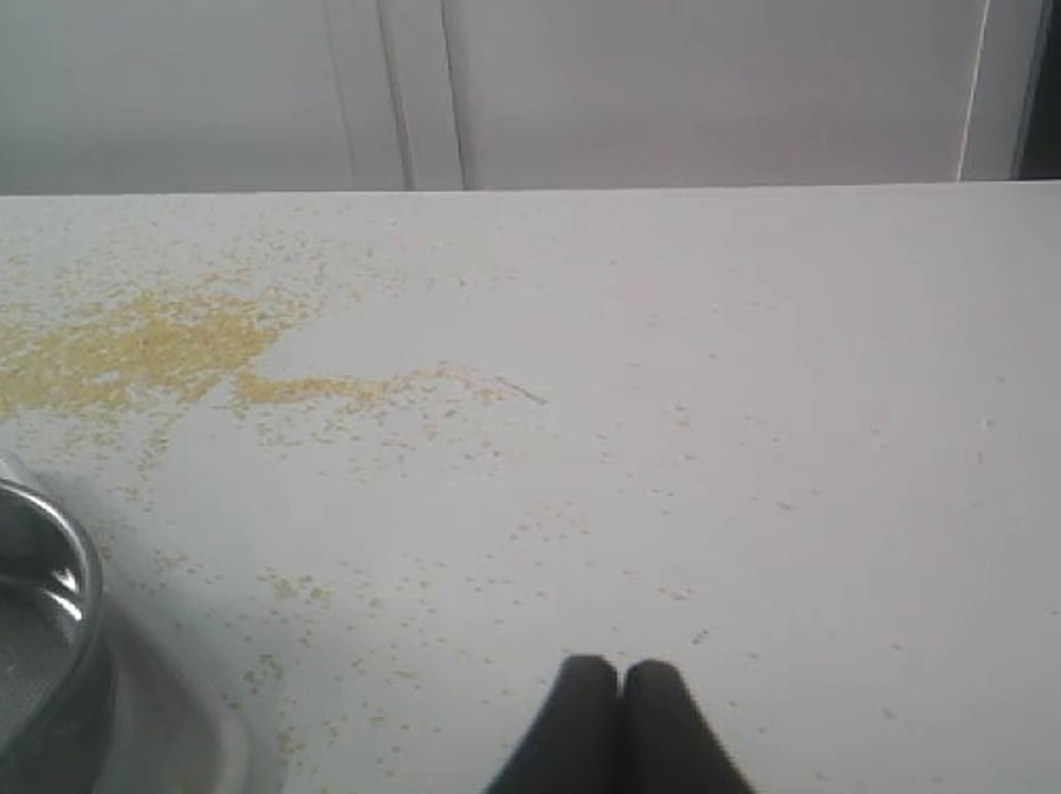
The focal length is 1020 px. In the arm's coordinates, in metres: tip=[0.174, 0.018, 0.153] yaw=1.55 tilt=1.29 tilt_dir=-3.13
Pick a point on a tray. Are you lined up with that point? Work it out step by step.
Tray: at (165, 772)
Going straight down, the gripper lands: below the image
Error right in the image ≈ -0.152 m
Error up in the image ≈ 0.120 m
Image right, in the arm's axes = (cos(yaw), sin(yaw)) = (cos(1.55), sin(1.55)) = (0.021, 1.000)
Image up, in the arm's axes = (-sin(yaw), cos(yaw)) = (-1.000, 0.021)
Move = error right × image right + error up × image up = -0.152 × (0.021, 1.000) + 0.120 × (-1.000, 0.021) = (-0.123, -0.149) m
Target = tip + move = (0.174, 0.018) + (-0.123, -0.149) = (0.051, -0.131) m
Length of the move = √((-0.123)² + (-0.149)²) = 0.193 m
Lined up (within 0.02 m)? 0.193 ≥ 0.02, so no
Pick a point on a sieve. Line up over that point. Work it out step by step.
Sieve: at (42, 626)
Going straight down, the gripper lands: below the image
Error right in the image ≈ -0.213 m
Error up in the image ≈ 0.179 m
Image right, in the arm's axes = (cos(yaw), sin(yaw)) = (cos(1.55), sin(1.55)) = (0.021, 1.000)
Image up, in the arm's axes = (-sin(yaw), cos(yaw)) = (-1.000, 0.021)
Move = error right × image right + error up × image up = -0.213 × (0.021, 1.000) + 0.179 × (-1.000, 0.021) = (-0.183, -0.209) m
Target = tip + move = (0.174, 0.018) + (-0.183, -0.209) = (-0.009, -0.191) m
Length of the move = √((-0.183)² + (-0.209)²) = 0.278 m
Lined up before moving (within 0.02 m)? 0.278 ≥ 0.02, so no
